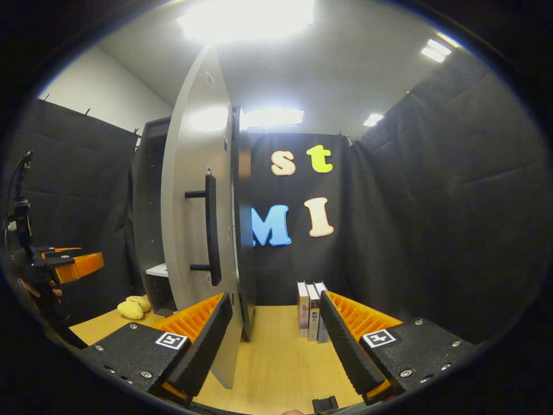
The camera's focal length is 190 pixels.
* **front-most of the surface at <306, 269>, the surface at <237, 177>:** the surface at <237, 177>
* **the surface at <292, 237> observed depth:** 113.8 centimeters
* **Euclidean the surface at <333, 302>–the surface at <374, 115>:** 309.5 centimeters
